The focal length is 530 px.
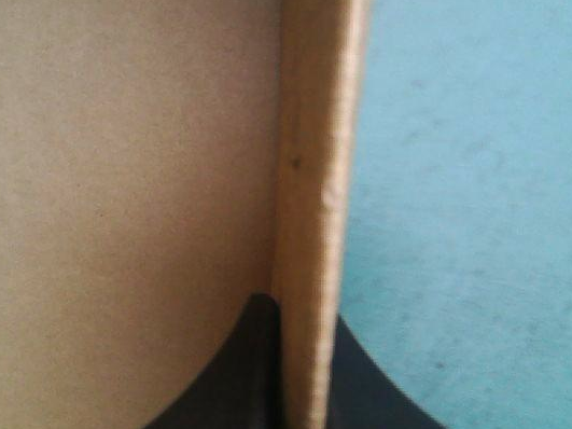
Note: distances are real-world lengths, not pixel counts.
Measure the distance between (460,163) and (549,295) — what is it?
5.4 cm

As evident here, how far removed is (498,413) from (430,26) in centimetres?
13.0

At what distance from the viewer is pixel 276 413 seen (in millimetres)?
101

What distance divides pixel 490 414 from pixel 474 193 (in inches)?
2.93

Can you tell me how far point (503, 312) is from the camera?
181 millimetres

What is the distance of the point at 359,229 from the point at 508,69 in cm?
7.1

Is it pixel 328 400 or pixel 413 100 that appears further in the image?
pixel 413 100

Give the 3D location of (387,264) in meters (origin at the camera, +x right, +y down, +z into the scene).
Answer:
(0.033, 0.016, 0.176)

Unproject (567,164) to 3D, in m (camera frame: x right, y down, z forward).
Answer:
(0.093, -0.017, 0.178)

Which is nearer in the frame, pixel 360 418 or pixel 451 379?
pixel 360 418

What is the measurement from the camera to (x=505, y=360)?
18.2cm

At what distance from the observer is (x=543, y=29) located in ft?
0.570

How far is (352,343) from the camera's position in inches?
3.81

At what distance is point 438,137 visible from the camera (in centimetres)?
17.4

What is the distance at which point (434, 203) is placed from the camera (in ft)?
0.577

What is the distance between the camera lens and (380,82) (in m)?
0.171

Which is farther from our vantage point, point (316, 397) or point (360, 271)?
point (360, 271)

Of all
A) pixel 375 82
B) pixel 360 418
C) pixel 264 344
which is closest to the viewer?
pixel 360 418

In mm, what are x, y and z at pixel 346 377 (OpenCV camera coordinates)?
(9, 26, 85)

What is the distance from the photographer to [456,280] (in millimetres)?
179

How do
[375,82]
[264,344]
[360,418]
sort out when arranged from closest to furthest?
[360,418], [264,344], [375,82]

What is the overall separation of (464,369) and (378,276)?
43 mm

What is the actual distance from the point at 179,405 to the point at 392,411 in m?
0.030
